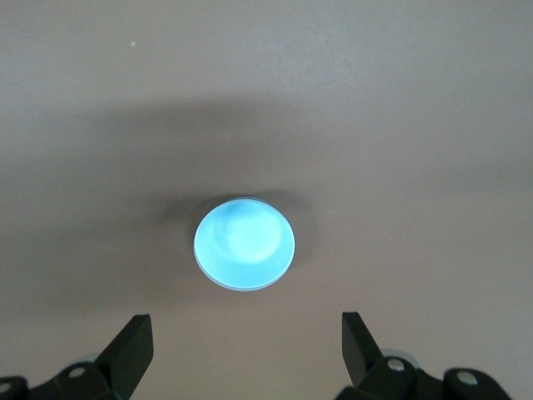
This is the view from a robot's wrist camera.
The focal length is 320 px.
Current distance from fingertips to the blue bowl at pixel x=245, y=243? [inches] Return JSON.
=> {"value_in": 10.5}
